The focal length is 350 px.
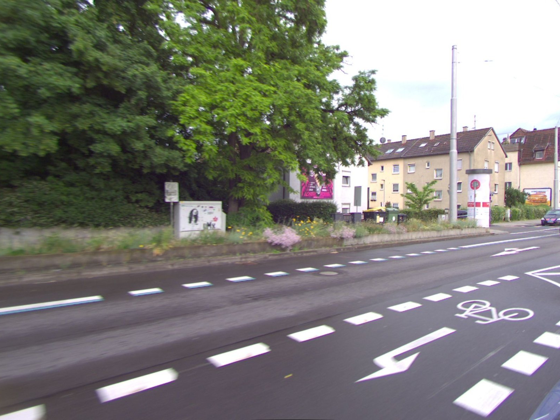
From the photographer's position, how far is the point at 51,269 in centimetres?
762

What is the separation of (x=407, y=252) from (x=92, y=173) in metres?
11.5

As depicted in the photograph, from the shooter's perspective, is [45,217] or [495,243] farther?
[495,243]

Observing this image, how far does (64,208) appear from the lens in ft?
38.5

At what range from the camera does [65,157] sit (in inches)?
488

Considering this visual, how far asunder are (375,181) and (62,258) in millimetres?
48911

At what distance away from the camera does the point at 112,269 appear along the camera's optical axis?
8.11 m

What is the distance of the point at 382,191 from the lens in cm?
5148

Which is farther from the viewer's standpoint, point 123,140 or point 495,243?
point 495,243

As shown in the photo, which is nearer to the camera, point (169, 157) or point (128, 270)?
point (128, 270)

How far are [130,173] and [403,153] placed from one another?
43.2 meters

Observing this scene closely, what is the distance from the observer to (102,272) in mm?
7966

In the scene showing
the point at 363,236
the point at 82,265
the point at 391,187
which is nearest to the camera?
the point at 82,265

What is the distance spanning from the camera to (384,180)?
168ft

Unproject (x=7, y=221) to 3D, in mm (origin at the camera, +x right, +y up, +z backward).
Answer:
(-8305, -344, -10974)

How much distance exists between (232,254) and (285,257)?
1.79m

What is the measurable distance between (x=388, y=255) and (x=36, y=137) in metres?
10.6

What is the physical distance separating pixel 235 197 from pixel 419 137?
41726 millimetres

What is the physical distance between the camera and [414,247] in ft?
45.2

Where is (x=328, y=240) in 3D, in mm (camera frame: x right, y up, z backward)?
(1813, -1089, -13005)

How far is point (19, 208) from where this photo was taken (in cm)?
1093

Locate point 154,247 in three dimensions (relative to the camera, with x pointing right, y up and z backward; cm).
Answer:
(-322, -94, -911)

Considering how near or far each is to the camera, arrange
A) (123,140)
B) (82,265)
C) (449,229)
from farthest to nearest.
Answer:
(449,229)
(123,140)
(82,265)
